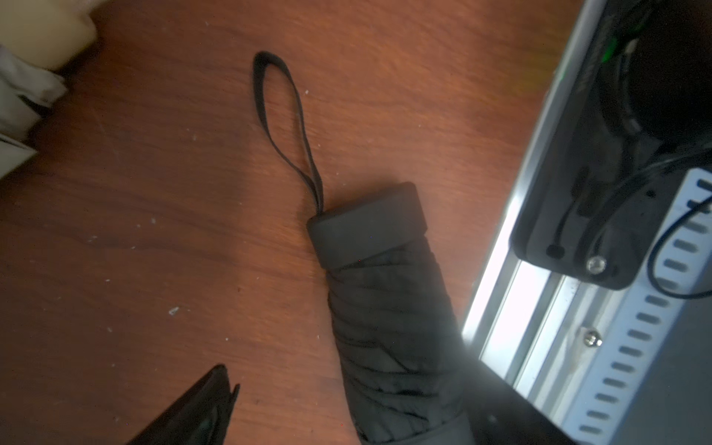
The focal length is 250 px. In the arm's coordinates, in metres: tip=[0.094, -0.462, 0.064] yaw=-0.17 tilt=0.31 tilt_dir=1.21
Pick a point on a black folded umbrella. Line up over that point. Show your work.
Black folded umbrella: at (388, 307)
Going straight down, the gripper lands at: (348, 333)
Error right in the image ≈ 0.019 m
Error up in the image ≈ 0.012 m
Image right, in the arm's axes = (cos(yaw), sin(yaw)) = (cos(-0.17), sin(-0.17)) = (0.986, -0.169)
Image up, in the arm's axes = (-sin(yaw), cos(yaw)) = (0.169, 0.986)
Move = error right × image right + error up × image up = 0.019 × (0.986, -0.169) + 0.012 × (0.169, 0.986) = (0.021, 0.009) m
Target = tip + move = (0.094, -0.462) + (0.021, 0.009) = (0.115, -0.453) m
Length of the move = √(0.021² + 0.009²) = 0.023 m
Lined up to begin with (within 0.02 m)? 0.023 ≥ 0.02, so no
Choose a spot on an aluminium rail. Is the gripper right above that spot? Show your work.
Aluminium rail: at (496, 307)
Going straight down, the gripper lands at: (348, 333)
Error right in the image ≈ 0.090 m
Error up in the image ≈ -0.003 m
Image right, in the arm's axes = (cos(yaw), sin(yaw)) = (cos(-0.17), sin(-0.17)) = (0.986, -0.169)
Image up, in the arm's axes = (-sin(yaw), cos(yaw)) = (0.169, 0.986)
Move = error right × image right + error up × image up = 0.090 × (0.986, -0.169) + (-0.003) × (0.169, 0.986) = (0.088, -0.018) m
Target = tip + move = (0.094, -0.462) + (0.088, -0.018) = (0.182, -0.480) m
Length of the move = √(0.088² + (-0.018)²) = 0.090 m
Lined up (within 0.02 m)? 0.090 ≥ 0.02, so no
